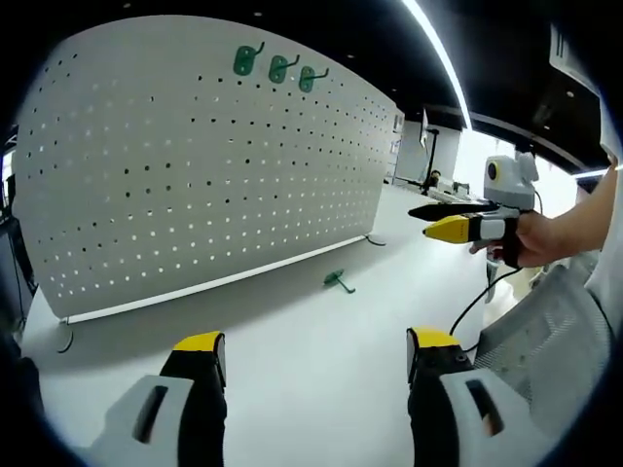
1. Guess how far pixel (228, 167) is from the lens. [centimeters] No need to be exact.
Somewhere near 23 cm.
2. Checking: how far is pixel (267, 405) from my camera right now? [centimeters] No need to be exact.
Approximately 14 cm.
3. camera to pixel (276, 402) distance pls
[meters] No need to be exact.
Roughly 0.15 m from the viewpoint.
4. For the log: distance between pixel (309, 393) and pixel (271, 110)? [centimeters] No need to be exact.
Close to 33 cm.
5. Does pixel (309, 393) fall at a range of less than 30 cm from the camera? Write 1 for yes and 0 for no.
1
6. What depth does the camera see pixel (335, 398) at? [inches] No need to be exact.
Somewhere near 6 in.
